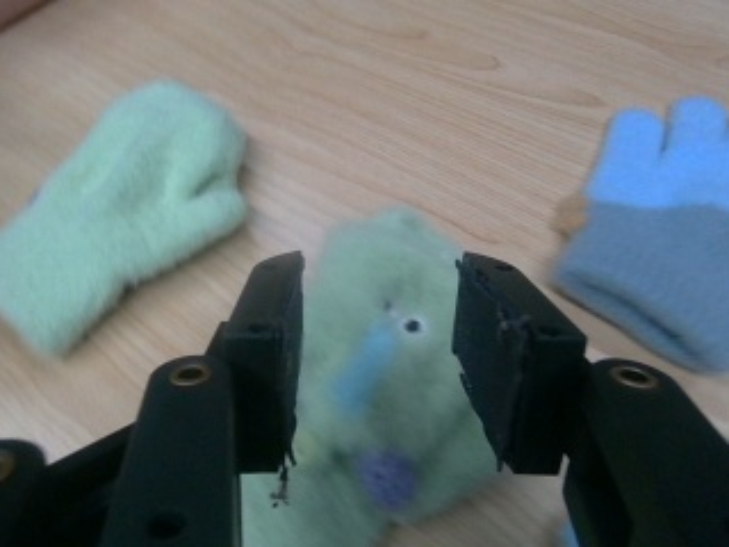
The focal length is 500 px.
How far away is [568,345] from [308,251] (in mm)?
128

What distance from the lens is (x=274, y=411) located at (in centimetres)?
7.1

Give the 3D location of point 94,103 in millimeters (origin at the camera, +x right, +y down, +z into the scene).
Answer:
(-133, -84, 234)

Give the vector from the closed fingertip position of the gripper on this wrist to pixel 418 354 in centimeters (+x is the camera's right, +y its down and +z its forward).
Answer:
(1.2, 1.4, 1.2)

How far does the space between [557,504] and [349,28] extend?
236mm

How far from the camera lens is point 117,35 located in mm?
262

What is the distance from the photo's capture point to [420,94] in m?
0.233

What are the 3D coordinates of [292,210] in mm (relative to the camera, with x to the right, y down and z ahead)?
(-29, -25, 198)

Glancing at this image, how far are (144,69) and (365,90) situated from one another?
11.5 centimetres

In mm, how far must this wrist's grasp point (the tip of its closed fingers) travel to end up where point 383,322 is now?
21

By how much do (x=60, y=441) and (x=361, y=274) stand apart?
0.110 meters

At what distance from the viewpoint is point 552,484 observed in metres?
0.145

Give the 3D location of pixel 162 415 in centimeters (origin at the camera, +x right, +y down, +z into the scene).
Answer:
(-2.4, 1.7, 5.8)

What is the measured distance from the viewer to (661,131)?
0.687 ft

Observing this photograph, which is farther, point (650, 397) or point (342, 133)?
point (342, 133)

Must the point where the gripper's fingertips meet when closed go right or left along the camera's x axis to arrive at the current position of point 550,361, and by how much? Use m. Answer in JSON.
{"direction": "right", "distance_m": 0.025}

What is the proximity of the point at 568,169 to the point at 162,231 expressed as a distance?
161 millimetres

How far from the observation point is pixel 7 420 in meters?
0.154

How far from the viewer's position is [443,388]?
120mm

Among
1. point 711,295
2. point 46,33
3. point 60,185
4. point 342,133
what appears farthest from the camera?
point 46,33

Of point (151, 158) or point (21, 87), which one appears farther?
point (21, 87)

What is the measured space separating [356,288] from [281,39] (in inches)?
6.85

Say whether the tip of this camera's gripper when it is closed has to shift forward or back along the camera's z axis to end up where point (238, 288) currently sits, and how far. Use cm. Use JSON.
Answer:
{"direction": "forward", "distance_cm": 6.7}

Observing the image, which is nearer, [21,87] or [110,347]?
[110,347]

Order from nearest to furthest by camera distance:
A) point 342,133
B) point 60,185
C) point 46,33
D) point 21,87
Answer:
1. point 60,185
2. point 342,133
3. point 21,87
4. point 46,33

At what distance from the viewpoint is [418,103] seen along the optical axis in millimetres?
229

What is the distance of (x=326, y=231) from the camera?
19.2cm
